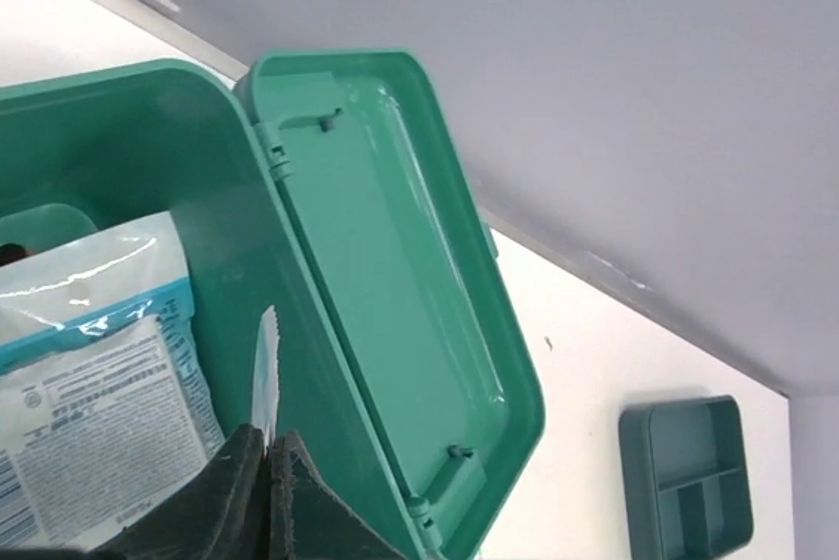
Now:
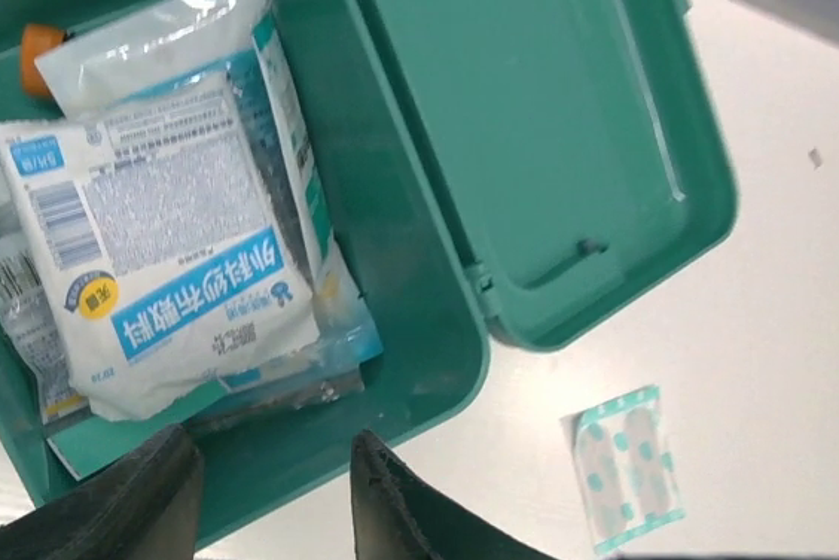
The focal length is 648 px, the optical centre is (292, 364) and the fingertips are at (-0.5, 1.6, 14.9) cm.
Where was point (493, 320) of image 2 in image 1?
[433, 552]
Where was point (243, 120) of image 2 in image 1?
[171, 361]
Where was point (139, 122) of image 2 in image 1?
[78, 377]
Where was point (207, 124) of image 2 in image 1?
[142, 370]
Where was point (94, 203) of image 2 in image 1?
[28, 471]
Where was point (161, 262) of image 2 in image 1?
[98, 525]
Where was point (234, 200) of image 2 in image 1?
[170, 446]
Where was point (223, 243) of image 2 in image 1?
[162, 493]
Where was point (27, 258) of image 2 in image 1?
out of view
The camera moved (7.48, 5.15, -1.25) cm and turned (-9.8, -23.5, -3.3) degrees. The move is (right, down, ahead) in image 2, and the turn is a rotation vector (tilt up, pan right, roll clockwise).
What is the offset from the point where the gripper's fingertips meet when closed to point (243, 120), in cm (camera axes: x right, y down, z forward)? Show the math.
Match in image 1: (171, 361)
Lens distortion: small
Without the rotation = (171, 361) rotated by (9.8, 23.5, 3.3) degrees = (445, 248)
Parallax in x = 445 − 243 = 202 px
Pixels from centre = 445 − 292 = 153 px
Depth = (focal length × move right − pixels from centre × move ahead) ÷ parallax = (648 × 7.48 − 153 × (-1.25)) ÷ 202 = (4847.04 − (-191.25)) ÷ 202 = 5038.29 ÷ 202 = 24.9 cm
Right of the camera = (x − centre x) × depth ÷ focal length = (243 − 292) × 24.9 ÷ 648 = -1.9 cm
Down from the camera = (y − centre y) × depth ÷ focal length = (120 − 364) × 24.9 ÷ 648 = -9.4 cm
Offset = (right, down, depth) − fingertips = (-1.9, -9.4, 24.9) − (-0.5, 1.6, 14.9) = (-1.4, -11.0, 10.0) cm
Between the fingers? no
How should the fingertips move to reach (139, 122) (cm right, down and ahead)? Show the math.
Match in image 1: (78, 377)
Lens distortion: small
Without the rotation = (78, 377) rotated by (9.8, 23.5, 3.3) degrees = (354, 262)
Parallax in x = 354 − 139 = 215 px
Pixels from centre = 354 − 292 = 62 px
Depth = (focal length × move right − pixels from centre × move ahead) ÷ parallax = (648 × 7.48 − 62 × (-1.25)) ÷ 215 = (4847.04 − (-77.5)) ÷ 215 = 4924.54 ÷ 215 = 22.9 cm
Right of the camera = (x − centre x) × depth ÷ focal length = (139 − 292) × 22.9 ÷ 648 = -5.4 cm
Down from the camera = (y − centre y) × depth ÷ focal length = (122 − 364) × 22.9 ÷ 648 = -8.6 cm
Offset = (right, down, depth) − fingertips = (-5.4, -8.6, 22.9) − (-0.5, 1.6, 14.9) = (-4.9, -10.2, 8.0) cm
Between the fingers? no
